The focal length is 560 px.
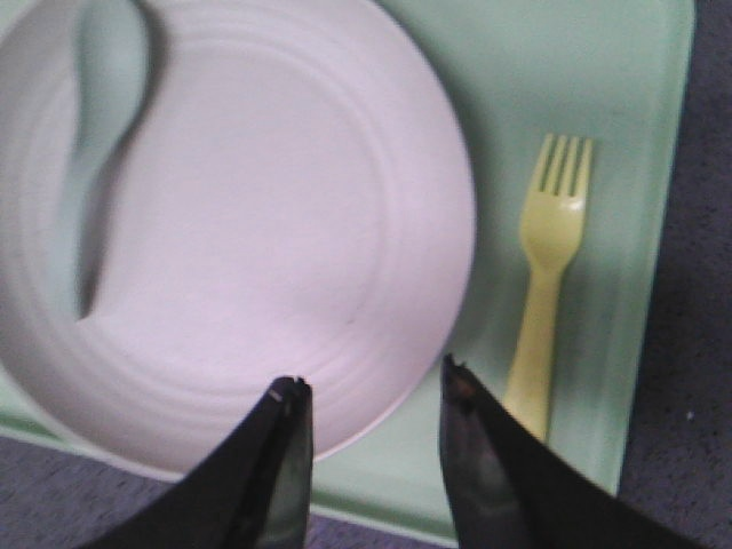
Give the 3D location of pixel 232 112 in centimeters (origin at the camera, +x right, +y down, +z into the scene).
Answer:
(-6.1, -7.0, 26.6)

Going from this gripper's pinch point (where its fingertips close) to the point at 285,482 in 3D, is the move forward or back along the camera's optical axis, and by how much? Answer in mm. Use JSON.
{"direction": "back", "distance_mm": 27}

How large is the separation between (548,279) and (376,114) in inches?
4.18

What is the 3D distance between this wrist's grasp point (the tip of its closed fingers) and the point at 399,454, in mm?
148

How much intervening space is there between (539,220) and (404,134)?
0.071 metres

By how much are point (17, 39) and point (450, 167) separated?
0.220m

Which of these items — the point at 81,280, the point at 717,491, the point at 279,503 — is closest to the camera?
the point at 279,503

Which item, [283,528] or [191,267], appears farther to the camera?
[191,267]

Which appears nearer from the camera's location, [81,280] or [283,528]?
[283,528]

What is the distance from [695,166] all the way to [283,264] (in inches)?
7.33

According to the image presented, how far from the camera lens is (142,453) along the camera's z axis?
241mm

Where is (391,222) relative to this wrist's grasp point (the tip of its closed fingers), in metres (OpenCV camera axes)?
(0.010, -0.050, 0.140)

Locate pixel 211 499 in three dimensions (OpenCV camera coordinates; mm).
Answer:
(-19, 30, 72)

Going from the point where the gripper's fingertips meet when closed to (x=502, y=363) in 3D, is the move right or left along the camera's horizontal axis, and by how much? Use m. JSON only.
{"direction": "right", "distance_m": 0.059}

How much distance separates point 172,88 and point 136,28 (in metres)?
0.034

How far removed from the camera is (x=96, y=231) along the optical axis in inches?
10.67

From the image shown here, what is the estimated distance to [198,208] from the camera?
26.6 centimetres

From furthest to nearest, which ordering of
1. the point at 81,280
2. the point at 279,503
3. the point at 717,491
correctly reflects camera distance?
the point at 81,280, the point at 717,491, the point at 279,503

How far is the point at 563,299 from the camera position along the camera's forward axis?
0.812 feet

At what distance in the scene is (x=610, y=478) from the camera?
23.5cm

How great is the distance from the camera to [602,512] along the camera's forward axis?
6.6cm

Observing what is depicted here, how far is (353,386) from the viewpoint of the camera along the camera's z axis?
0.800ft

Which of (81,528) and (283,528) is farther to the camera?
(81,528)

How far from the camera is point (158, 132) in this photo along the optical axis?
0.882ft

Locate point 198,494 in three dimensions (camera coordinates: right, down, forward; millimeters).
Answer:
(-21, 30, 73)

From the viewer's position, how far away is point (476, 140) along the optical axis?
10.00 inches

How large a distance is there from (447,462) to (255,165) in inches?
7.44
